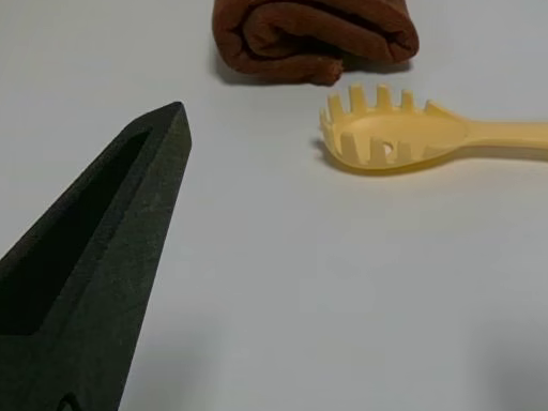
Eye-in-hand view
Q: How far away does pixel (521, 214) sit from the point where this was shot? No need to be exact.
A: 25 centimetres
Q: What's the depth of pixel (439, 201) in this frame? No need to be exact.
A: 26 centimetres
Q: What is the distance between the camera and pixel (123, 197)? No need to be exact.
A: 10 centimetres
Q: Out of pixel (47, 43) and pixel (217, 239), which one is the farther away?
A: pixel (47, 43)
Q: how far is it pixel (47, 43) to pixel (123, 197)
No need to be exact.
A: 32 centimetres
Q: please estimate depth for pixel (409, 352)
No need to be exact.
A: 22 centimetres
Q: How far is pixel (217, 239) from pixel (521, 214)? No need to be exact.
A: 11 centimetres
